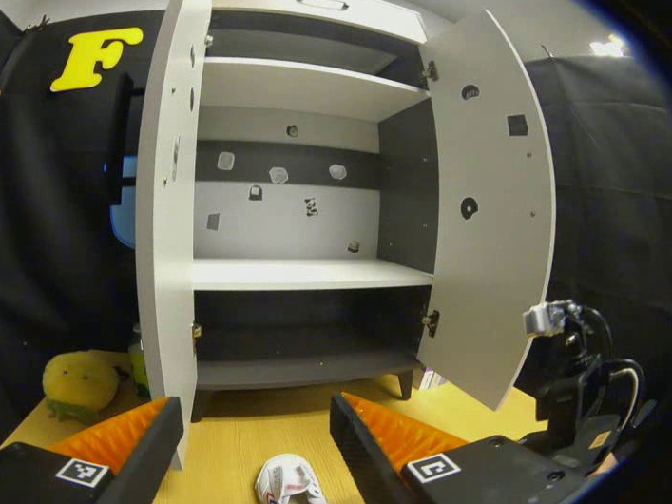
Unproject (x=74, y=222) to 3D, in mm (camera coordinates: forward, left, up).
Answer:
(595, 695, 100)

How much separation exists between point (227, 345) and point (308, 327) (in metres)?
0.22

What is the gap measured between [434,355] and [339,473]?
0.30m

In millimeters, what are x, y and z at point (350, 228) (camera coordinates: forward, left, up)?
(802, -39, 69)

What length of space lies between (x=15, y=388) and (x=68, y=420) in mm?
609

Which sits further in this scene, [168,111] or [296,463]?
[296,463]

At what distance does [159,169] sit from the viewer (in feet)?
0.63

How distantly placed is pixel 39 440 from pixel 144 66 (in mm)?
1118

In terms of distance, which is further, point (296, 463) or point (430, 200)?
point (430, 200)

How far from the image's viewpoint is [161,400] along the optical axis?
4.72 inches

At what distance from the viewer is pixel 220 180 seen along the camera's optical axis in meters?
0.68

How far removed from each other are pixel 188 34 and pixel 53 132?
71.2cm

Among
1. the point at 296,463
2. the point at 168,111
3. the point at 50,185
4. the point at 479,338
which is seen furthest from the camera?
the point at 50,185

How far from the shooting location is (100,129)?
0.59 m

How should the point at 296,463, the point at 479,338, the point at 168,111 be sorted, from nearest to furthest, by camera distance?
the point at 168,111 < the point at 296,463 < the point at 479,338

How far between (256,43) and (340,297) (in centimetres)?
76.9

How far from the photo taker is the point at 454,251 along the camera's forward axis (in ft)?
1.74

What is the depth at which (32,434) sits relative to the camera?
224 mm

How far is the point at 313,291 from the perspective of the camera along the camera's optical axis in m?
0.76

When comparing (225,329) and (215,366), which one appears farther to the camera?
(225,329)

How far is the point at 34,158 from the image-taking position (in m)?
0.50

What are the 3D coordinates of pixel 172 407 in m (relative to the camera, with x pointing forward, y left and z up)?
(0.118, 0.076, -0.091)

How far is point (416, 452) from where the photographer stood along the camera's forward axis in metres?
0.09
